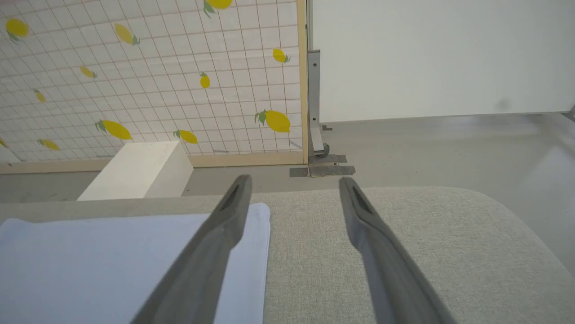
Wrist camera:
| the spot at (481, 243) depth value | 0.250 metres |
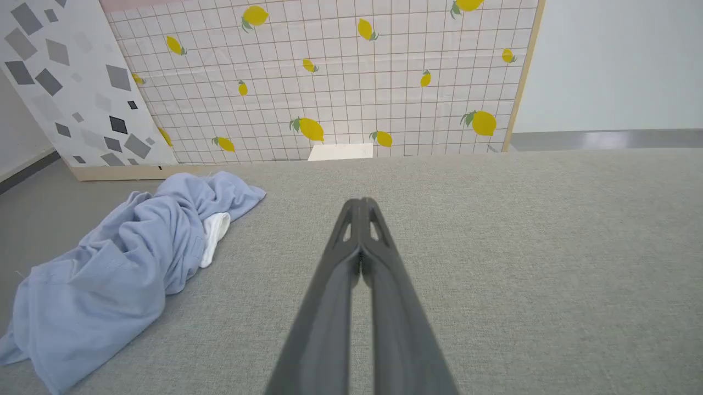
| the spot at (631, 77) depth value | 0.931 metres |
